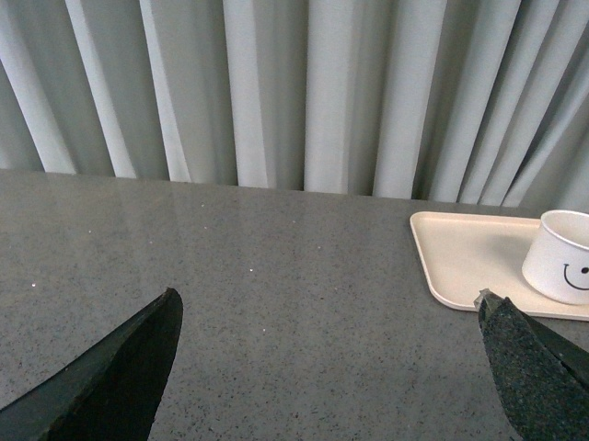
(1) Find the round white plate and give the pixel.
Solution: No round white plate in view
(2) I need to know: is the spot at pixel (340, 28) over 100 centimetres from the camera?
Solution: No
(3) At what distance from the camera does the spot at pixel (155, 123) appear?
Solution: 68.5 centimetres
